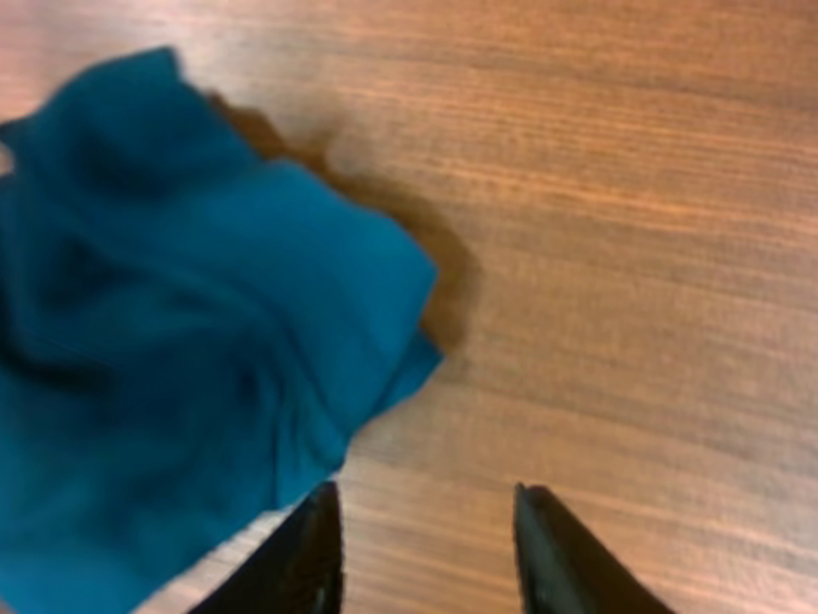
I need to move sideways to line up with the teal cloth located at (167, 341), and the move is 0.121 metres left.
Along the gripper's pointing direction, the teal cloth located at (167, 341) lies ahead of the fingertips by 0.141 metres.
